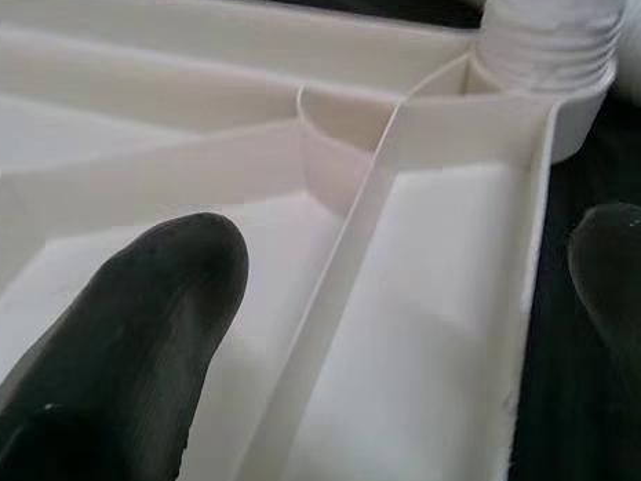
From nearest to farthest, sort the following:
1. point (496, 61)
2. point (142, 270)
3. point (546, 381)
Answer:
point (142, 270) → point (546, 381) → point (496, 61)

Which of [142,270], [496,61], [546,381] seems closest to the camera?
[142,270]

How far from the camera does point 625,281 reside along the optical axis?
0.264 feet

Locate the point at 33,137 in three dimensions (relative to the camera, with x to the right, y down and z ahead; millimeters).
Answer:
(-101, -37, 203)

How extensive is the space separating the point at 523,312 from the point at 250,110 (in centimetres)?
11.6

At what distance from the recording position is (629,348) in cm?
8.1

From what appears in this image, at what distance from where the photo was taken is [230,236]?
0.314 ft

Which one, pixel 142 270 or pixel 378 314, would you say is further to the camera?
pixel 378 314

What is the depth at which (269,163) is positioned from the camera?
181mm

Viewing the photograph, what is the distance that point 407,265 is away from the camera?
0.530 ft

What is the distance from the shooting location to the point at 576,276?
0.097 meters

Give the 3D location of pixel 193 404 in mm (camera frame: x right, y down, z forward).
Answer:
(-18, 23, 82)

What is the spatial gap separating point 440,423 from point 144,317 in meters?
0.082

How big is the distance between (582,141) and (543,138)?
3.1 cm

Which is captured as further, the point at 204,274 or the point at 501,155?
the point at 501,155

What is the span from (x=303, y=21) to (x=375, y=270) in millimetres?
104

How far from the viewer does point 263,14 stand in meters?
0.210

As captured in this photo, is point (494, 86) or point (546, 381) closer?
point (546, 381)

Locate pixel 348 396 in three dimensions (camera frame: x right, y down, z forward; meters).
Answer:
(0.007, 0.036, 0.134)

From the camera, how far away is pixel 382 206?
0.576 ft

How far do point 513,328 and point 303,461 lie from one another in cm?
5.7

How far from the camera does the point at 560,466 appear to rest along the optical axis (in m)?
0.121

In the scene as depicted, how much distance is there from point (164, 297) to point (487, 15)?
153 millimetres
